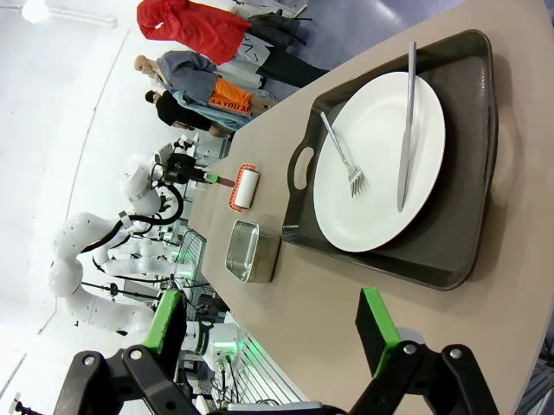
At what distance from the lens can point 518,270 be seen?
8.52 inches

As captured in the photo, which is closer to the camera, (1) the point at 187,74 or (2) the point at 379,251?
(2) the point at 379,251

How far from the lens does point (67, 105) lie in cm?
376.0

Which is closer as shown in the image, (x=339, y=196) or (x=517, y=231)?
(x=517, y=231)

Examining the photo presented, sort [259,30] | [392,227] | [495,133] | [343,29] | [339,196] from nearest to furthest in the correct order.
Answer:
1. [495,133]
2. [392,227]
3. [339,196]
4. [343,29]
5. [259,30]

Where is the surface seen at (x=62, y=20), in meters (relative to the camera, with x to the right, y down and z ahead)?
(-3.426, -3.067, 3.446)

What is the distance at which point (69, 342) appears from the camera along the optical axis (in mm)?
3235

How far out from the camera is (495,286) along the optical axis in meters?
0.233

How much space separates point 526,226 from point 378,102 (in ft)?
0.927

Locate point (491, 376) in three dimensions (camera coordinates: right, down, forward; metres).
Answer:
(0.190, 0.146, 0.206)

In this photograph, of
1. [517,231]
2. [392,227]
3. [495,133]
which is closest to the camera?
[517,231]

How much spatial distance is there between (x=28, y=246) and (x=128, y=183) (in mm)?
4317

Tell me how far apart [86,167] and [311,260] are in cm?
459.7

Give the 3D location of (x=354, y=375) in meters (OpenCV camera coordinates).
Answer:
(0.099, 0.210, 0.360)

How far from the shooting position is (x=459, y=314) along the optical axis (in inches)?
10.26

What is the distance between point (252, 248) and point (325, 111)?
36.9cm

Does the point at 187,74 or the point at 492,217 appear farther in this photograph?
the point at 187,74

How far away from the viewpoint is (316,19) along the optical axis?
289.4 centimetres

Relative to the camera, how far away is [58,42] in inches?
137.65

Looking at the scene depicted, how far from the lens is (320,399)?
40.2cm

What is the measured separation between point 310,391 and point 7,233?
200.30 inches

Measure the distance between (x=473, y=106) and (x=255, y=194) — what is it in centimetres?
63.0

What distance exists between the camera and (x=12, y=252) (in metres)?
3.487
